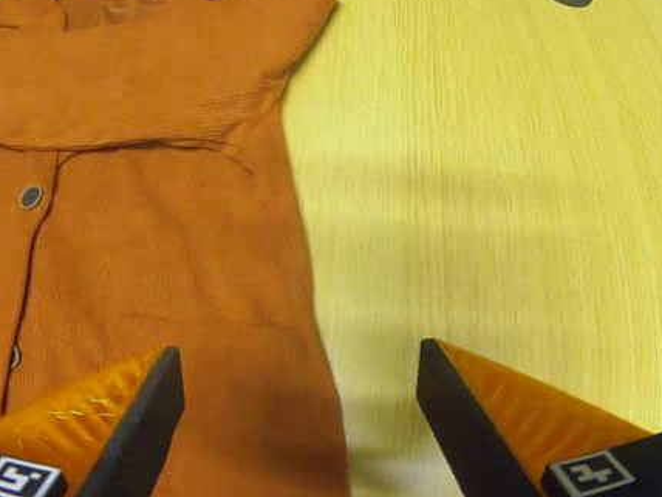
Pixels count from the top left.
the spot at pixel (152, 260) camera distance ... 29.4 cm.
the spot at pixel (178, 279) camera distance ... 29.0 cm.
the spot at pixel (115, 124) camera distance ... 32.0 cm.
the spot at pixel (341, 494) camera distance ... 24.6 cm.
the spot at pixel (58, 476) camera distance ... 7.6 cm.
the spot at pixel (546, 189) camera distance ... 31.9 cm.
